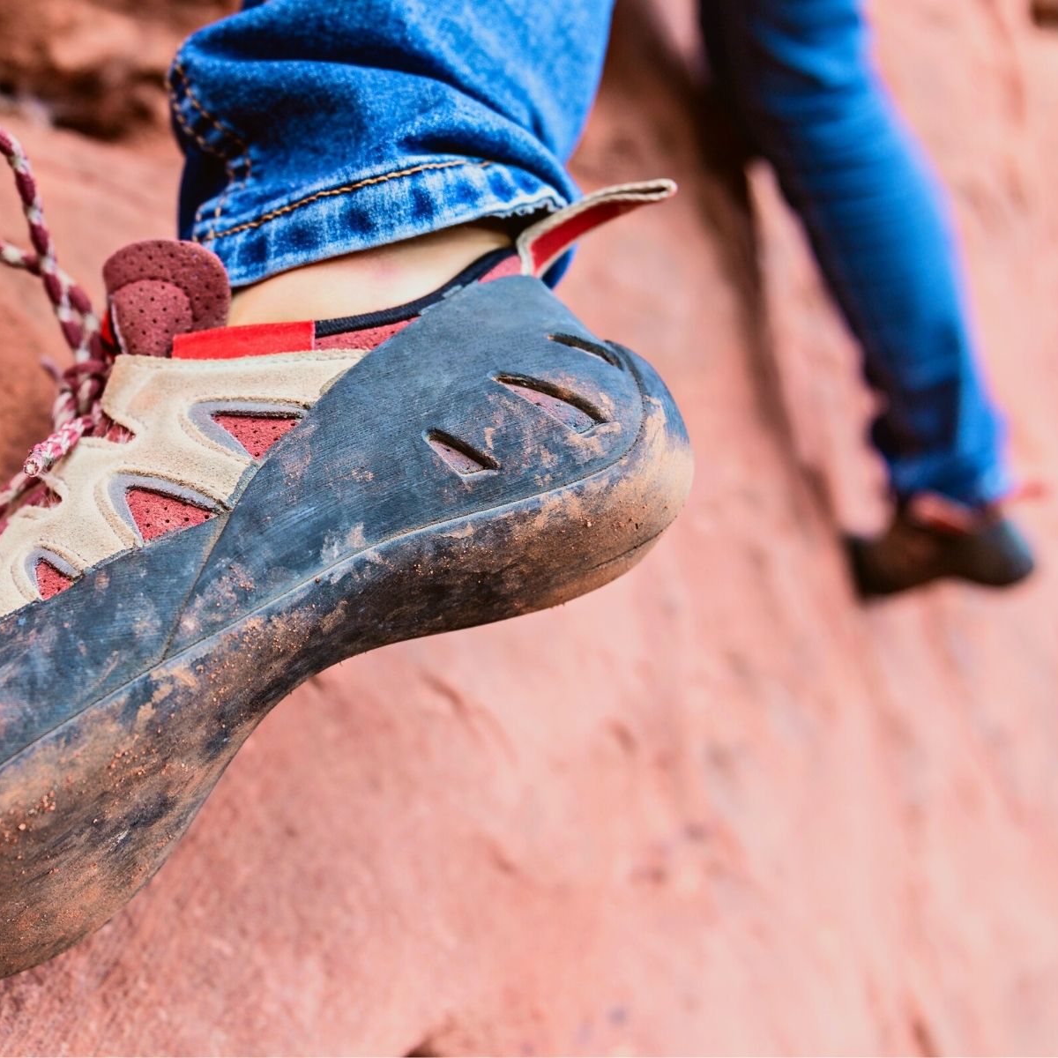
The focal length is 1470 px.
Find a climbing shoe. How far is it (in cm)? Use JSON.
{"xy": [187, 589], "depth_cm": 31.7}
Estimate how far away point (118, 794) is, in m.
0.306
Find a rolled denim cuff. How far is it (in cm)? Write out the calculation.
Pixel: (372, 212)
Edge pixels: (204, 244), (556, 188)
Size in pixels = sqrt((556 - 204)^2 + (244 - 188)^2) = 356 px
Actual size ≈ 8.6 cm
Depth = focal length * actual size / size in pixels = 1470 * 8.6 / 356 = 35.5 cm
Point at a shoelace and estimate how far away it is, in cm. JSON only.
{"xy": [70, 384], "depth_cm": 37.6}
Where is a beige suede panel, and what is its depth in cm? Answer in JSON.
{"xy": [136, 458], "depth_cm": 33.8}
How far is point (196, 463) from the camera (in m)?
0.334
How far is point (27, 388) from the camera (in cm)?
43.5
